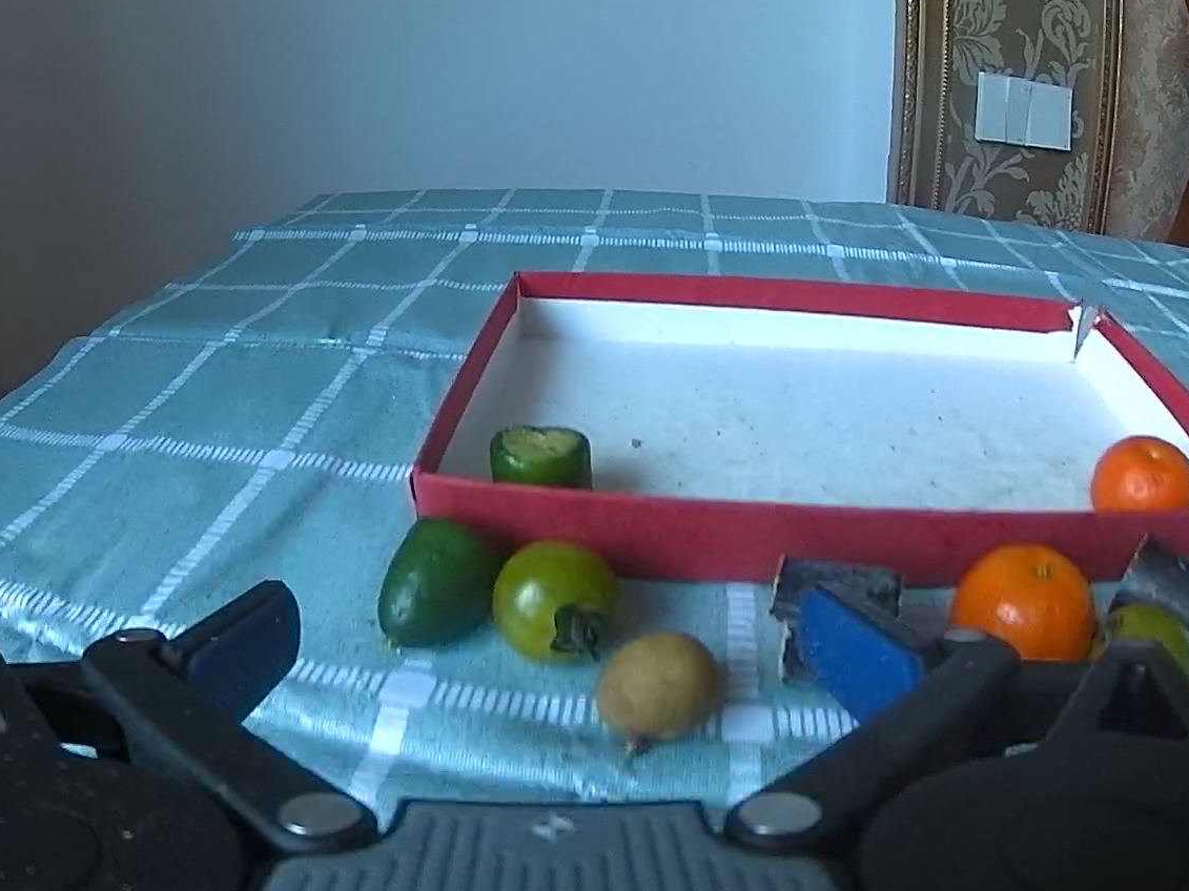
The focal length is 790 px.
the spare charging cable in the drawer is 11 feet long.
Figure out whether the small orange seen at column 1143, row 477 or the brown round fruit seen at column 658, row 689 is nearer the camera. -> the brown round fruit
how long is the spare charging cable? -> 11 feet
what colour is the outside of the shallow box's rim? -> the rim of the box is red.
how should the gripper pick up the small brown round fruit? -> gently, around its sides
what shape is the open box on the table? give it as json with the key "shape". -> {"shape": "rectangular"}
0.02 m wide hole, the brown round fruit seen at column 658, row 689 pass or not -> nope
